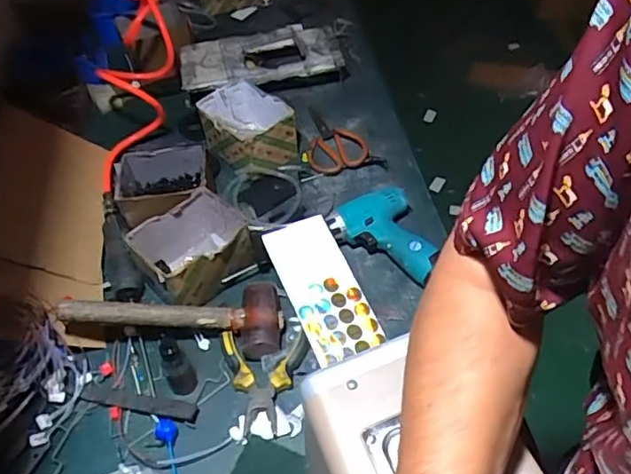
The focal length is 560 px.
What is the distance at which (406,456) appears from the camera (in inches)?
13.09

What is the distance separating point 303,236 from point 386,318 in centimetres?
17.7

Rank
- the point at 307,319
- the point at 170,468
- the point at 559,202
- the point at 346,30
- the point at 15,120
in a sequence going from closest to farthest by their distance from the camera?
1. the point at 559,202
2. the point at 170,468
3. the point at 307,319
4. the point at 15,120
5. the point at 346,30

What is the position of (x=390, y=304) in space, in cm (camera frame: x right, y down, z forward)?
(10.7, 9.6, 80.1)

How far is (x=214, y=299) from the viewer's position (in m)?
0.797

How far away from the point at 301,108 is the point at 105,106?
0.373 m

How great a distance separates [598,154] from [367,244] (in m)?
0.599

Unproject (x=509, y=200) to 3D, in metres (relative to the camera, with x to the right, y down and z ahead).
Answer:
(0.111, -0.021, 0.318)

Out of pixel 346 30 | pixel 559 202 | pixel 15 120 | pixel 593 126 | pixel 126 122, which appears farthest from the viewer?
pixel 346 30

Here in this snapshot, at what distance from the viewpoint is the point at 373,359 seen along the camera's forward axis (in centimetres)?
45.9

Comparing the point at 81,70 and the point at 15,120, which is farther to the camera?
the point at 81,70

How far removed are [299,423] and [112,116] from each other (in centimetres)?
68.0

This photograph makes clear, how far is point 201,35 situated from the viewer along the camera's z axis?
1169mm

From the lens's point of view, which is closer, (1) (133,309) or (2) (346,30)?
(1) (133,309)

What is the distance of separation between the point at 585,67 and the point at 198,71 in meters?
0.893

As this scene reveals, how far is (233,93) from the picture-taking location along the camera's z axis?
3.197 ft

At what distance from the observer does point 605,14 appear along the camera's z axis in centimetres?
24.0

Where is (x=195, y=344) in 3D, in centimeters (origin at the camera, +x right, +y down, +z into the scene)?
(-16.4, 14.7, 77.2)

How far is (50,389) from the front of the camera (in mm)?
722

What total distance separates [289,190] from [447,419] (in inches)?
26.21

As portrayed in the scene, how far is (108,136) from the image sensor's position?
992mm

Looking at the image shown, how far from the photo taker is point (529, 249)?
294mm
